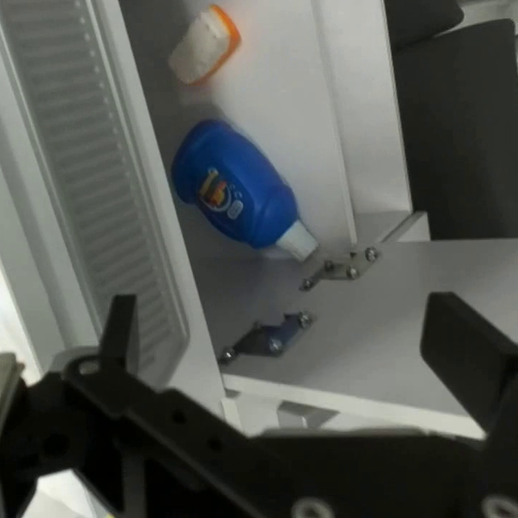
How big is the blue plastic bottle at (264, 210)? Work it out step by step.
Actual span ~ 12.6 cm
Opposite edges: (183, 143), (313, 250)
Apparent span = sqrt((313 - 183)**2 + (250 - 143)**2) = 168 px
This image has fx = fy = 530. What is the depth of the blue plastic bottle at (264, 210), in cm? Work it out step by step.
Distance from the camera = focal length * actual span / apparent span = 530 * 12.6 / 168 = 39.8 cm
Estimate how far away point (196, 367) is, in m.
0.239
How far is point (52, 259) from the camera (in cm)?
17.9
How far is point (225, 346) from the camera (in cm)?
29.2
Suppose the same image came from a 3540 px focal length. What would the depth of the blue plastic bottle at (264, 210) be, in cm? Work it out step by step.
Distance from the camera = focal length * actual span / apparent span = 3540 * 12.6 / 168 = 265.5 cm
